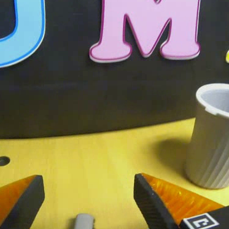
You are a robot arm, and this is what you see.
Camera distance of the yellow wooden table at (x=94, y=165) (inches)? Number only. 21.4
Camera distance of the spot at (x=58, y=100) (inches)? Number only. 19.7
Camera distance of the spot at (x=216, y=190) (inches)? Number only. 16.9
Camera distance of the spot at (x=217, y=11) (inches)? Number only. 18.3
